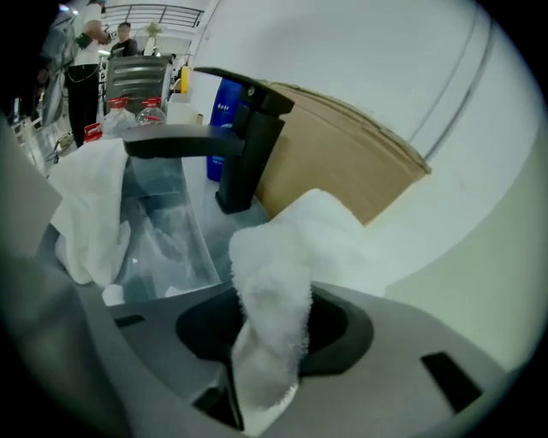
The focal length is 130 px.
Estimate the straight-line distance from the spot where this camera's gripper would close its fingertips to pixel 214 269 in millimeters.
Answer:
71

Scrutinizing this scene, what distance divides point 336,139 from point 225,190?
16.3cm

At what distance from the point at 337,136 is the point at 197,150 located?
0.511 feet

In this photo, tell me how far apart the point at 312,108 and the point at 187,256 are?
351 millimetres

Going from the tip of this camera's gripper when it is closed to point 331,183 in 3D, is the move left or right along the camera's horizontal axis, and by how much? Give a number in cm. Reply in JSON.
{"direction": "right", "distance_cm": 8.2}

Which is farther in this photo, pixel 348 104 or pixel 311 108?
pixel 311 108

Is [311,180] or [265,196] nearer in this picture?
[311,180]

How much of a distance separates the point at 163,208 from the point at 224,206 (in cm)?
23.1

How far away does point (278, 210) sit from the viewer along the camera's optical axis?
0.773ft

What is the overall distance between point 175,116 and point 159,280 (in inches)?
41.10

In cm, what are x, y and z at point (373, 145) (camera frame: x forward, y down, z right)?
(10.7, -7.6, 10.7)

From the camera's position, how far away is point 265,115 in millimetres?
109

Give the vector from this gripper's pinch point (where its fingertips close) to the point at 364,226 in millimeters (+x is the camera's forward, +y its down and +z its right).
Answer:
(20, -41, 109)

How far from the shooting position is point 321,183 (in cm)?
16.5

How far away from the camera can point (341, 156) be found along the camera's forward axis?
0.14m

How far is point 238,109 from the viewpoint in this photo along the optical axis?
114 millimetres

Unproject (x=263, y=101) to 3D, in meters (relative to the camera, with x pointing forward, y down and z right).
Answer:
(0.098, -0.108, -0.010)

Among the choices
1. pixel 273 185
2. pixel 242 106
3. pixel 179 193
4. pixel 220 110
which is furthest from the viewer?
pixel 179 193

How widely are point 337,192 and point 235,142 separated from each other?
13.1cm

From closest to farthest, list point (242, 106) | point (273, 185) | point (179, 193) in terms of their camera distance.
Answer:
point (242, 106) → point (273, 185) → point (179, 193)

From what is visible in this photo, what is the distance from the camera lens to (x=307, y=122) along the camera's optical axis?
0.521ft

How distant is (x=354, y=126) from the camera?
0.12 metres

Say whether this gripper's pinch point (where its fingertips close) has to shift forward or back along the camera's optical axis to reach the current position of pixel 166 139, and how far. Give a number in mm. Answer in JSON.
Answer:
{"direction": "back", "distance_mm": 32}

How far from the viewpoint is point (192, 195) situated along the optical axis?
0.626 feet

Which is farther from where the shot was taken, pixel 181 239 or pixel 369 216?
pixel 181 239

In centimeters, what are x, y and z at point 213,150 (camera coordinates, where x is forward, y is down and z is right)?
(10.7, -6.2, -5.6)

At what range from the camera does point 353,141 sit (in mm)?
122
